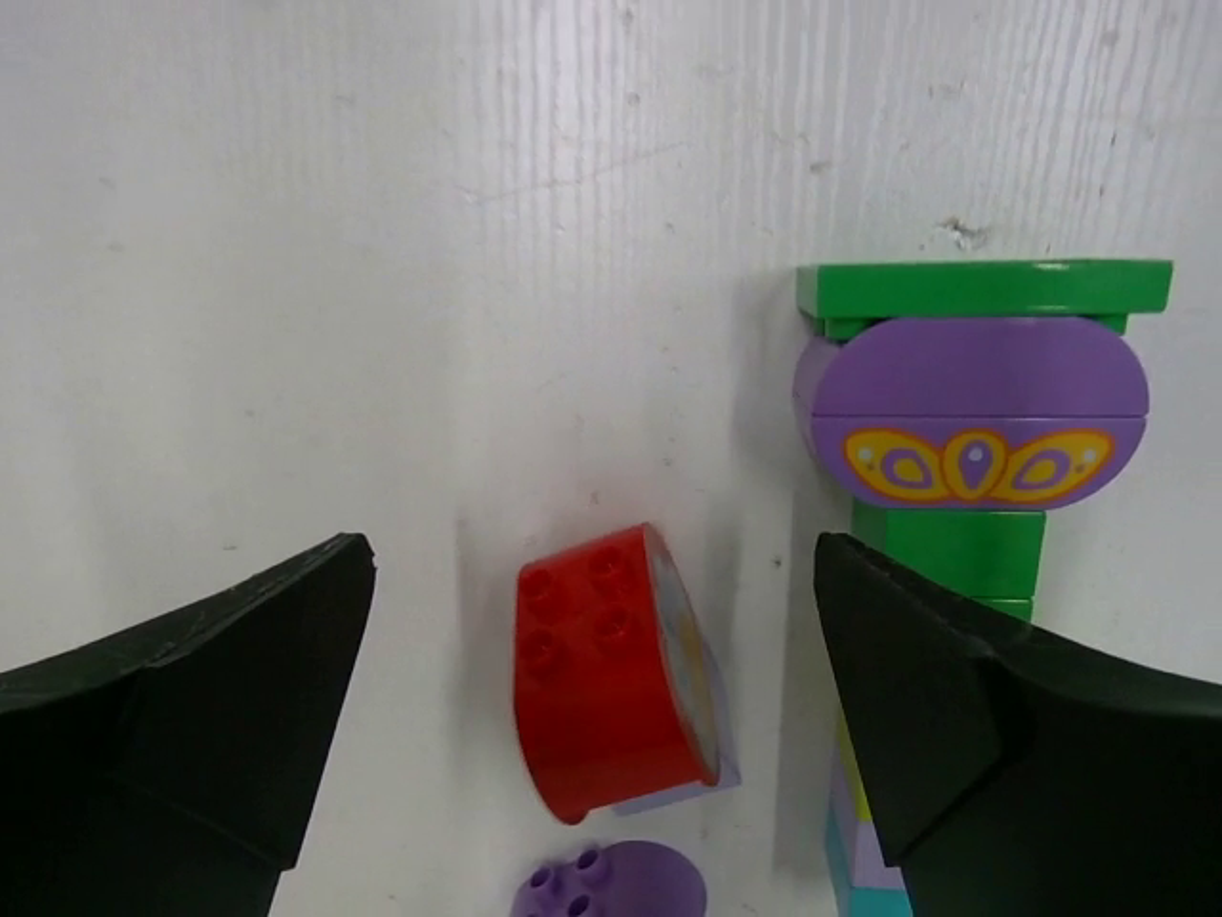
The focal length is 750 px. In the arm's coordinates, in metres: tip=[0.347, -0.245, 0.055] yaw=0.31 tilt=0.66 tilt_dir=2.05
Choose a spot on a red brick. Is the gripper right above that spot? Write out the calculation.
Red brick: at (602, 669)
Where the gripper would land: (616, 494)
Gap right in the picture ~ 0.004 m
Gap up in the picture ~ -0.019 m
Picture right, in the arm's axes = (cos(yaw), sin(yaw)) = (cos(0.31), sin(0.31)) = (0.952, 0.305)
Picture up, in the arm's axes = (-sin(yaw), cos(yaw)) = (-0.305, 0.952)
Move = gap right * picture right + gap up * picture up = 0.004 * (0.952, 0.305) + (-0.019) * (-0.305, 0.952) = (0.010, -0.017) m
Goal = tip + move = (0.347, -0.245) + (0.010, -0.017) = (0.357, -0.262) m
Length of the move = sqrt(0.010**2 + (-0.017)**2) = 0.01972 m
Lined up (within 0.02 m)? 0.01972 < 0.02, so yes
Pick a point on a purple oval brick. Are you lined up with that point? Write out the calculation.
Purple oval brick: at (974, 411)
Where the gripper would land: (616, 494)
Gap right in the picture ~ 0.074 m
Gap up in the picture ~ 0.028 m
Picture right, in the arm's axes = (cos(yaw), sin(yaw)) = (cos(0.31), sin(0.31)) = (0.952, 0.305)
Picture up, in the arm's axes = (-sin(yaw), cos(yaw)) = (-0.305, 0.952)
Move = gap right * picture right + gap up * picture up = 0.074 * (0.952, 0.305) + 0.028 * (-0.305, 0.952) = (0.062, 0.049) m
Goal = tip + move = (0.347, -0.245) + (0.062, 0.049) = (0.409, -0.196) m
Length of the move = sqrt(0.062**2 + 0.049**2) = 0.079 m
Lined up (within 0.02 m)? 0.079 >= 0.02, so no
